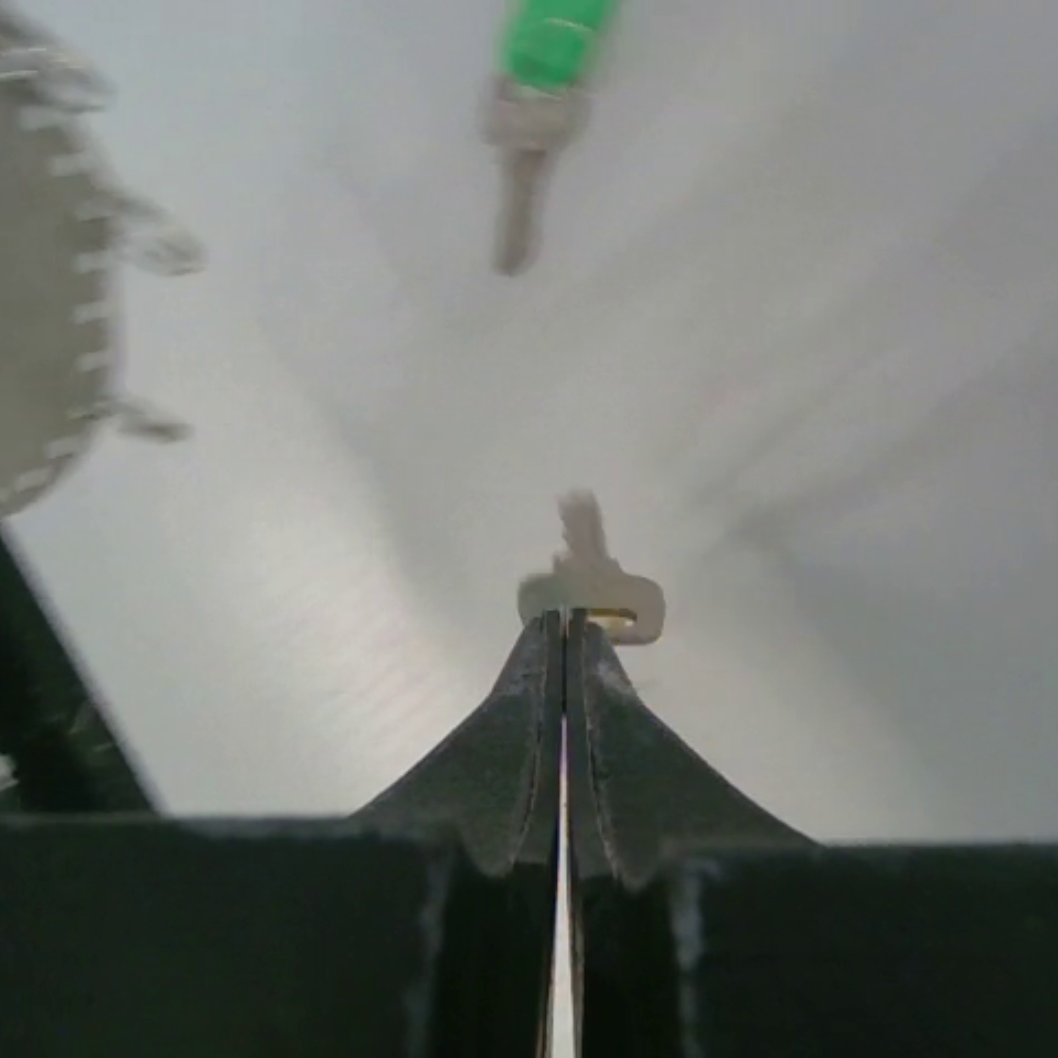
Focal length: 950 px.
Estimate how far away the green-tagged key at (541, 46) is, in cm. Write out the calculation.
Real size ≈ 2.4 cm
Edge pixels: (503, 46), (596, 46)
Size in the image = 596 - 503 = 93 px
Distance = focal length × real size / size in the image = 950 × 2.4 / 93 = 24.5 cm
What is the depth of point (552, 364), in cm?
23.7
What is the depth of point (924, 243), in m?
0.217
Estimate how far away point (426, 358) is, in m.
0.245
